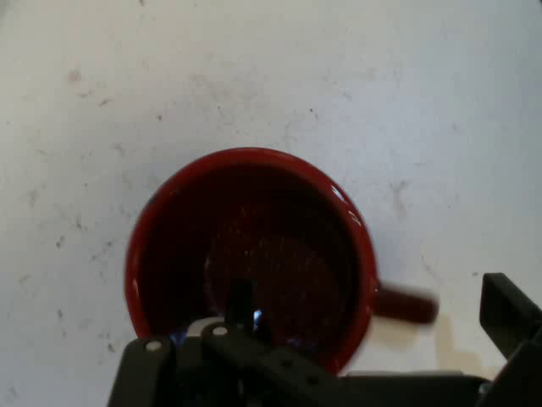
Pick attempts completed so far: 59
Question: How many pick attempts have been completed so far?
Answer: So far, 59 pick attempts have been completed.

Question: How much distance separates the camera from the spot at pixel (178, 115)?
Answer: 304 mm

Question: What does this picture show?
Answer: A red mug seen from above on a scuffed white surface, with black gripper parts at the bottom and right edges.

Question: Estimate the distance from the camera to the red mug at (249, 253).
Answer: 266 mm

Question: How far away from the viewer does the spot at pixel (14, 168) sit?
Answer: 315 mm

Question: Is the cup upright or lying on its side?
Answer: The cup is upright, with its open top facing the camera.

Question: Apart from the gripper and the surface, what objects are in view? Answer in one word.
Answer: Mug

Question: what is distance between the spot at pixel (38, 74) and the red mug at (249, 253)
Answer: 179 mm

